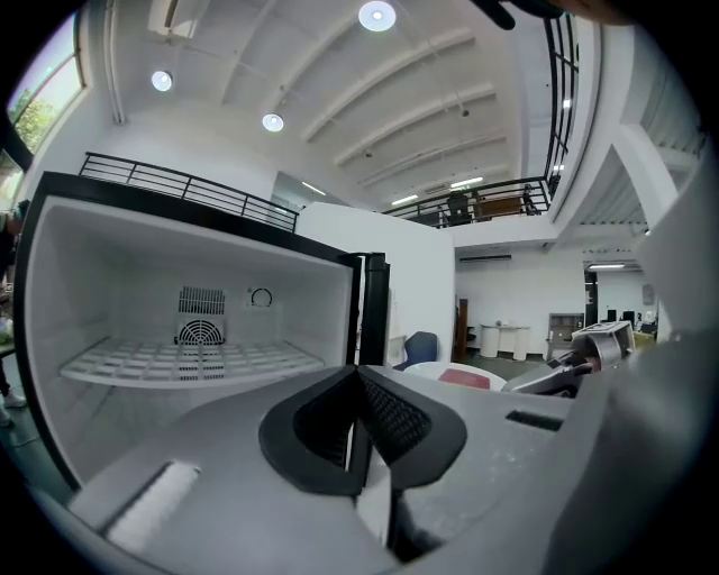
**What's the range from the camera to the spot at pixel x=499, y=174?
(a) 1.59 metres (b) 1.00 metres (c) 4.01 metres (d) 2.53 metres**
(c)

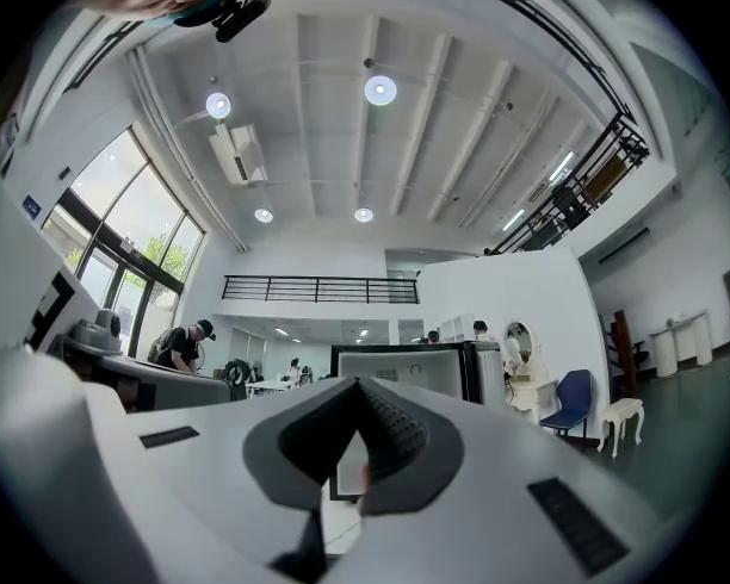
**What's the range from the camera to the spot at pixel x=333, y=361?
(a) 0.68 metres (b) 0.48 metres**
(b)

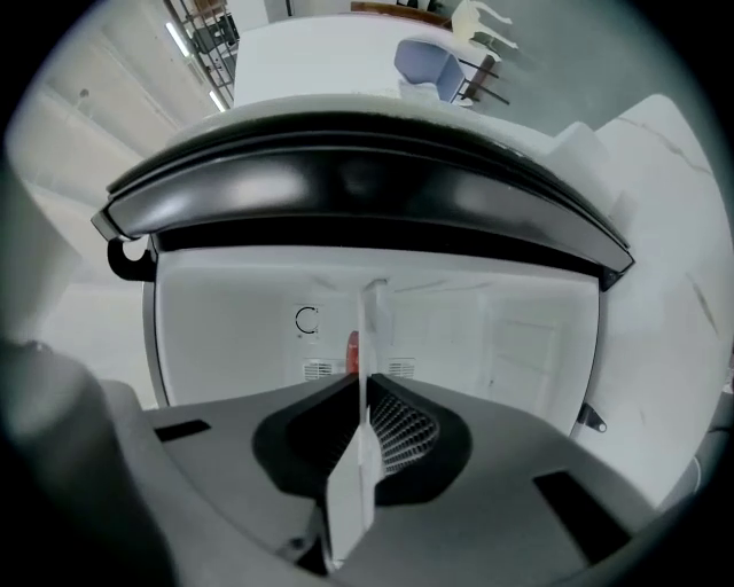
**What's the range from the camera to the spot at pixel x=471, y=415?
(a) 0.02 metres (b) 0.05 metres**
(b)

